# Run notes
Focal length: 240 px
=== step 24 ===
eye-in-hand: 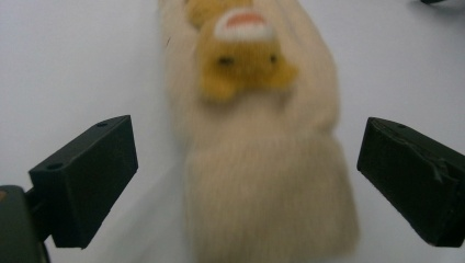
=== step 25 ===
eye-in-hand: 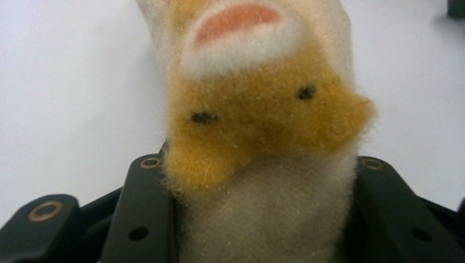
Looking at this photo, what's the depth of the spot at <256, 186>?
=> The spot at <256, 186> sits about 6 centimetres away.
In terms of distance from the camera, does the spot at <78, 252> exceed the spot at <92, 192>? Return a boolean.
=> false
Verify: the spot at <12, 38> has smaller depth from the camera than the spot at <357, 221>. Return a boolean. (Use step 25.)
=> false
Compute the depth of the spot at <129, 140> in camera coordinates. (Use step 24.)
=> Somewhere near 8 centimetres.
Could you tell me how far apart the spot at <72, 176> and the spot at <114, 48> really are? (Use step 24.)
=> I'd say 13 centimetres.
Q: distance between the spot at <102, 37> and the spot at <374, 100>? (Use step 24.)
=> Looks like 19 centimetres.
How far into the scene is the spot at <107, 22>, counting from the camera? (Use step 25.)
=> I'd say 16 centimetres.
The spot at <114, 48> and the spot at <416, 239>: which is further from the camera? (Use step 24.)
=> The spot at <114, 48>.
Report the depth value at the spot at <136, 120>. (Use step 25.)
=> 14 centimetres, roughly.
